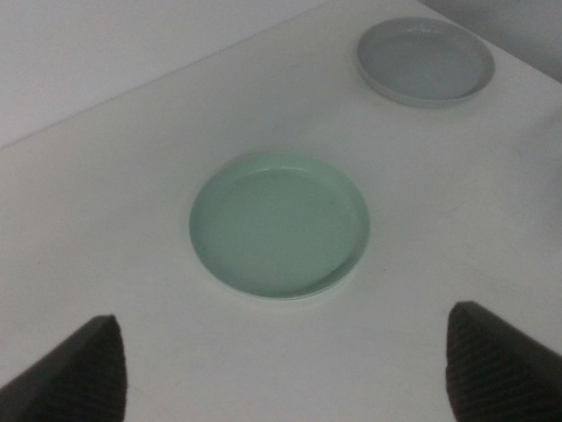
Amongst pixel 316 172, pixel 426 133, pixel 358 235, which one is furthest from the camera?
pixel 426 133

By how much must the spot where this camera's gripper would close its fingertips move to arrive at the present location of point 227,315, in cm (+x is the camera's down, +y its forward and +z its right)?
(7.0, 38.4, -5.4)

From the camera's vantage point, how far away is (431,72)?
0.734 meters

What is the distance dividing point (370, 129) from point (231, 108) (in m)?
0.182

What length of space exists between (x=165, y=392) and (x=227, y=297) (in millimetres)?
104

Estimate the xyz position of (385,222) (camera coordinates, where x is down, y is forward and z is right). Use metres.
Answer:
(0.012, 0.573, 0.113)

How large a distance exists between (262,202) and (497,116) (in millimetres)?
326

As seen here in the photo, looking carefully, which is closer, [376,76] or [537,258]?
[537,258]

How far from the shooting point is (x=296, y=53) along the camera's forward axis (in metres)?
0.767

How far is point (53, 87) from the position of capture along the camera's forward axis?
616 millimetres

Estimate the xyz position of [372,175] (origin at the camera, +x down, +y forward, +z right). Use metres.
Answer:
(-0.042, 0.617, 0.107)

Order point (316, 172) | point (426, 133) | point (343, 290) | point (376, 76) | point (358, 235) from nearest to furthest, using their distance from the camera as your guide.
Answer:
1. point (343, 290)
2. point (358, 235)
3. point (316, 172)
4. point (426, 133)
5. point (376, 76)

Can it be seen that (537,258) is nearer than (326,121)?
Yes

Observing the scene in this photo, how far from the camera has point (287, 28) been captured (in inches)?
31.75

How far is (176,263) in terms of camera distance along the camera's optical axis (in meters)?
0.540

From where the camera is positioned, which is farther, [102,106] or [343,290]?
[102,106]

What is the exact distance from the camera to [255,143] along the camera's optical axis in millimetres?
652

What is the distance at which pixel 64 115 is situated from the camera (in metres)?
0.647

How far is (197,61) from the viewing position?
28.85 inches

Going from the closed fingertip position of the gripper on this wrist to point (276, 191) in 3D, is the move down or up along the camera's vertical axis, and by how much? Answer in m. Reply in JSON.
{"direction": "up", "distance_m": 0.051}

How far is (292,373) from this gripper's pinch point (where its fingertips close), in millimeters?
367

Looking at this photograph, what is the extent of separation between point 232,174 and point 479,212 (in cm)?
27.6

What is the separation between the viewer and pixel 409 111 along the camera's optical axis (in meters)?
0.685

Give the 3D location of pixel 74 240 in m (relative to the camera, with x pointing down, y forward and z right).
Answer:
(0.031, 0.558, -0.217)

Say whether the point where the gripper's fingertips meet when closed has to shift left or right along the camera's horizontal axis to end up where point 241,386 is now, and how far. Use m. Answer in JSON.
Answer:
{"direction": "left", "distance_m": 0.037}

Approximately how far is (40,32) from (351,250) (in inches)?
15.87

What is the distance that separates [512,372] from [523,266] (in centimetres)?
49.0
